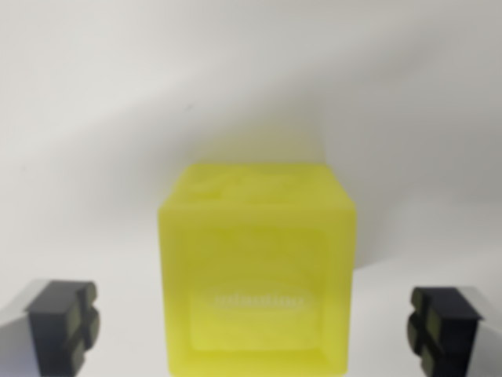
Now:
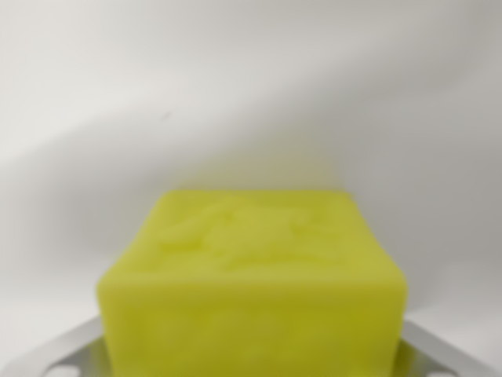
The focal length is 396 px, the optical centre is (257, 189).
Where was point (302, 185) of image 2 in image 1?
[290, 161]
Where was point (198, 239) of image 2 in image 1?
[216, 190]
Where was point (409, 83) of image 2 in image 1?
[370, 84]
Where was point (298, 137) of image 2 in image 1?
[287, 123]
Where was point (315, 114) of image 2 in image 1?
[300, 106]
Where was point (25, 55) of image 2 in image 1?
[84, 59]
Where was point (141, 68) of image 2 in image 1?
[170, 71]
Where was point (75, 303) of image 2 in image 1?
[114, 252]
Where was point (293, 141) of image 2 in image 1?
[284, 127]
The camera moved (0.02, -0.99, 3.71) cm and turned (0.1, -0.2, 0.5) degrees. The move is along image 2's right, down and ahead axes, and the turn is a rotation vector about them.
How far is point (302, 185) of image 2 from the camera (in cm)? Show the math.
In image 1: (290, 161)
Lens distortion: small
With the camera's turn undone = (290, 161) rotated by (-0.1, 0.2, -0.5) degrees = (291, 161)
Disparity in y = 161 - 185 = -24 px
Pixels from centre = 161 - 189 = -28 px
Depth = (focal length · move down - pixels from centre · move ahead) / disparity = (396 · (-0.99) - (-28) · 3.71) / (-24) = (-392.04 - (-103.88)) / (-24) = -288.16 / (-24) = 12.0 cm
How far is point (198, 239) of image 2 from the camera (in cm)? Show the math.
In image 1: (216, 190)
Lens distortion: small
With the camera's turn undone = (216, 190) rotated by (-0.1, 0.2, -0.5) degrees = (217, 191)
Disparity in y = 191 - 239 = -48 px
Pixels from centre = 191 - 189 = 2 px
Depth = (focal length · move down - pixels from centre · move ahead) / disparity = (396 · (-0.99) - 2 · 3.71) / (-48) = (-392.04 - 7.42) / (-48) = -399.46 / (-48) = 8.3 cm
